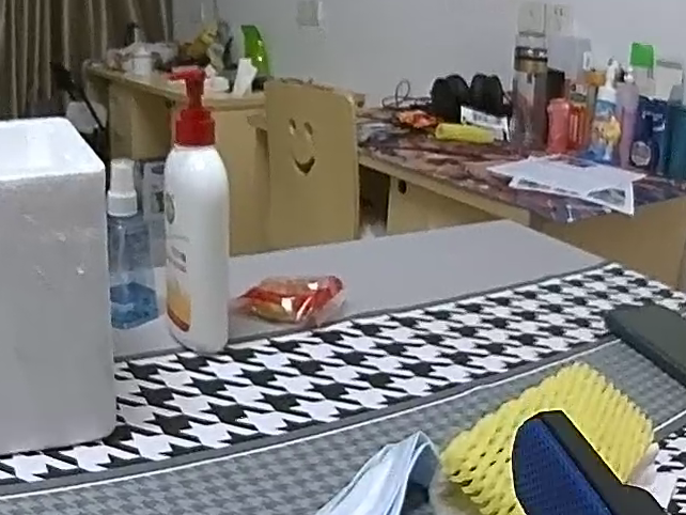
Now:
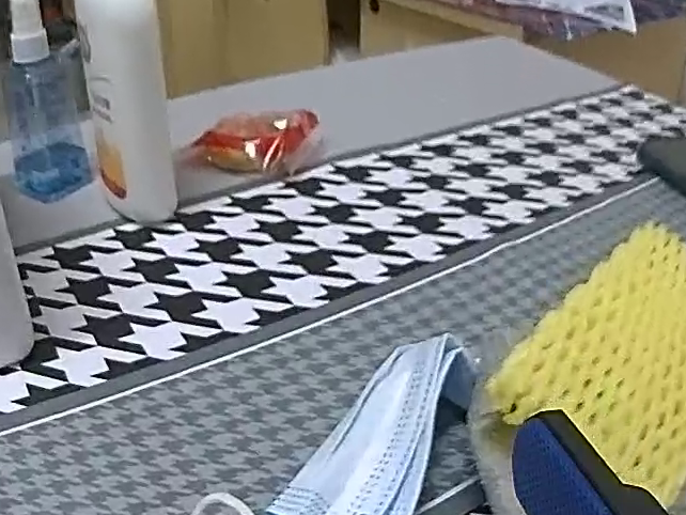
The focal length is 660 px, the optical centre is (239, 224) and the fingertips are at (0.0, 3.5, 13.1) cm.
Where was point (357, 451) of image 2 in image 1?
[351, 508]
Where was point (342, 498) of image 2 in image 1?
out of view
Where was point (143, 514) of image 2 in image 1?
out of view
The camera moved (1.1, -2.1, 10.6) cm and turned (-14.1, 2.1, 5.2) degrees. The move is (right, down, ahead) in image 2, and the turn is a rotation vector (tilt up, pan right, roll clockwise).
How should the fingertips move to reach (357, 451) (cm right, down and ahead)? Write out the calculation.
Same point in image 1: (351, 508)
Lens distortion: too large to triangulate
Depth ~ 20.6 cm
Right of the camera ~ 3.9 cm
Down from the camera ~ 7.5 cm
From the fingertips = (right, down, depth) - fingertips = (3.9, 7.5, 20.6) - (0.0, 3.5, 13.1) = (3.9, 4.0, 7.5) cm
Would closing now pinch that exact spot? no
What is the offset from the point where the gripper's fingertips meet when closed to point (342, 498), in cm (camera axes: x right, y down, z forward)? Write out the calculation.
Same point in image 1: out of view, so can't triangulate
Depth ~ 19.7 cm
Right of the camera ~ 3.3 cm
Down from the camera ~ 8.8 cm
From the fingertips = (right, down, depth) - fingertips = (3.3, 8.8, 19.7) - (0.0, 3.5, 13.1) = (3.3, 5.3, 6.6) cm
Would closing now pinch that exact spot? no
